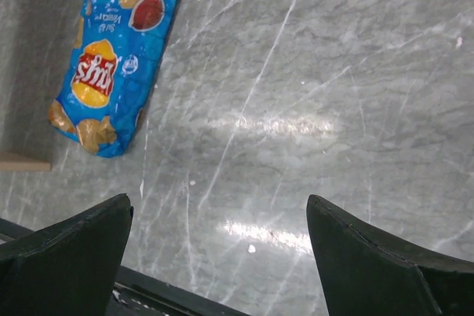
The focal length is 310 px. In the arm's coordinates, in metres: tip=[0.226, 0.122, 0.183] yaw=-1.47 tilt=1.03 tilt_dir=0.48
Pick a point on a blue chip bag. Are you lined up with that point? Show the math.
Blue chip bag: at (127, 12)
Going straight down, the gripper lands at: (321, 190)
Gap right in the image ≈ -0.249 m
Gap up in the image ≈ 0.237 m
Image right, in the arm's axes = (cos(yaw), sin(yaw)) = (cos(-1.47), sin(-1.47)) = (0.101, -0.995)
Image up, in the arm's axes = (-sin(yaw), cos(yaw)) = (0.995, 0.101)
Move = gap right × image right + gap up × image up = -0.249 × (0.101, -0.995) + 0.237 × (0.995, 0.101) = (0.211, 0.272) m
Target = tip + move = (0.226, 0.122) + (0.211, 0.272) = (0.437, 0.394) m
Length of the move = √(0.211² + 0.272²) = 0.344 m
Lined up (within 0.02 m)? 0.344 ≥ 0.02, so no
